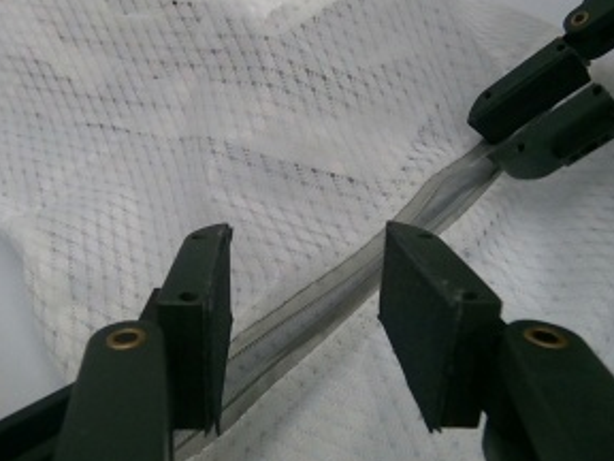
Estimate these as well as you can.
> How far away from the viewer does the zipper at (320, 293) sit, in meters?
Somewhere near 0.168 meters.
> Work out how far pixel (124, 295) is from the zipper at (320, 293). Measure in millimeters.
Estimated: 73 millimeters.
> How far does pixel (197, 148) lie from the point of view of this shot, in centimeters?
The depth is 20.8 centimeters.
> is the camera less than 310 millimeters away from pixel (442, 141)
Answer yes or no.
yes
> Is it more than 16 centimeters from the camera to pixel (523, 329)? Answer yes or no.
no
